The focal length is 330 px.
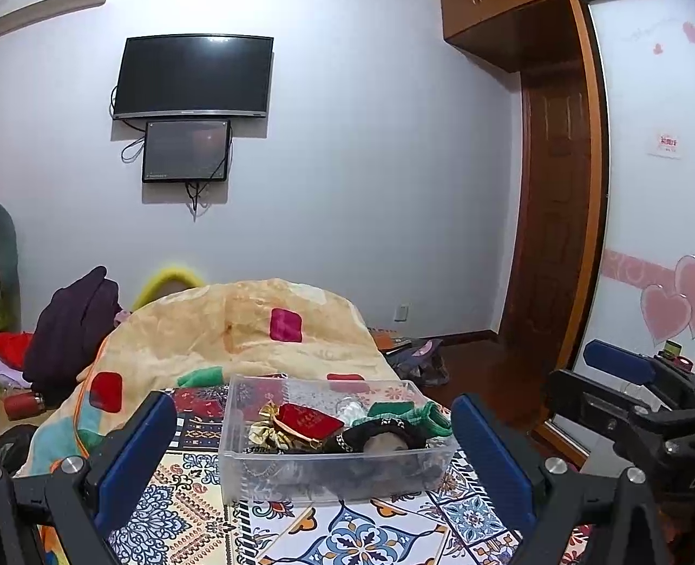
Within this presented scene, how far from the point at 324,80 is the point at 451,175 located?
936mm

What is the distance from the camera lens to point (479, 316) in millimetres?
2299

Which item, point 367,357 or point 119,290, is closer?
point 367,357

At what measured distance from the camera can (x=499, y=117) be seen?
197.1 cm

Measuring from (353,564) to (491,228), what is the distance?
88.56 inches

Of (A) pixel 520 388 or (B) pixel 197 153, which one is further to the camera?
(A) pixel 520 388

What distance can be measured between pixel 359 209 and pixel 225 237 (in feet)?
2.298

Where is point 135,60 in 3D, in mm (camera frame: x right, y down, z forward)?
(-927, -1046, 1035)

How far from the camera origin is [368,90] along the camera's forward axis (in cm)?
158.4

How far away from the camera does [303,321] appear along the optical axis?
2.798ft

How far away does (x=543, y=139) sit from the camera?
1.832 m

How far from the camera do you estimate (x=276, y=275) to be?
1647mm

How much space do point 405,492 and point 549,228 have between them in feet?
6.798

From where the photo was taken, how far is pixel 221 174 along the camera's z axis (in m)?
1.350

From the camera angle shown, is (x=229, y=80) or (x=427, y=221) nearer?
(x=229, y=80)

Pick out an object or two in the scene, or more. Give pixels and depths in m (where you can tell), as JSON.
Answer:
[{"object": "clear plastic bin", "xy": [336, 470]}, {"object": "gold pouch", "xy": [267, 427], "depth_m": 0.333}, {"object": "black band", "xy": [382, 435]}, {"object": "beige blanket", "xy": [234, 340], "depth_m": 0.741}, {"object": "dark coat", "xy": [71, 324], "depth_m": 0.623}, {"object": "red pouch", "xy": [309, 422], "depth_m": 0.333}]

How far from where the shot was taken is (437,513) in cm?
29.3

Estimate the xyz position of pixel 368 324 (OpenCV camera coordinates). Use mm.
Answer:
(123, 243, 1930)
